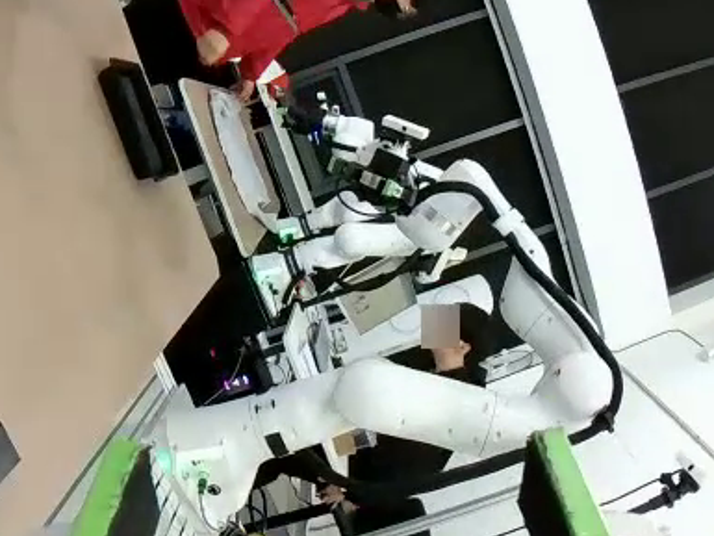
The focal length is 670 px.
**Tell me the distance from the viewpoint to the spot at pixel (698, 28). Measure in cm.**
~465.9 cm

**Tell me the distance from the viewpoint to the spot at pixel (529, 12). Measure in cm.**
~446.9 cm

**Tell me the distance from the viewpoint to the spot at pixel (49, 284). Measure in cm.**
~57.3 cm

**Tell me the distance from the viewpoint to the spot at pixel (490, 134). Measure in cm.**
~499.5 cm

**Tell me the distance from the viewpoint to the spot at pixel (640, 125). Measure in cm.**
~485.3 cm

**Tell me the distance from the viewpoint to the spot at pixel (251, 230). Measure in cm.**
~223.1 cm

